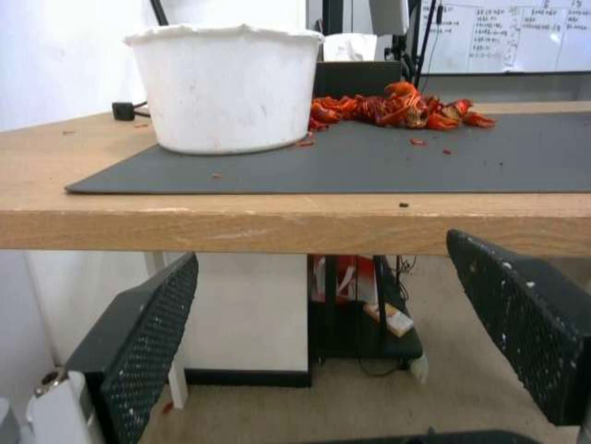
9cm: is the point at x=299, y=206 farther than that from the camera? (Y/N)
Y
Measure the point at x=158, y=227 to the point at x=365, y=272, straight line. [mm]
1170mm
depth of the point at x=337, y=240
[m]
0.189m
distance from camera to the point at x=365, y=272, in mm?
1285mm
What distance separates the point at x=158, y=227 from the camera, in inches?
7.5in
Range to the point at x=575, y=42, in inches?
89.5in
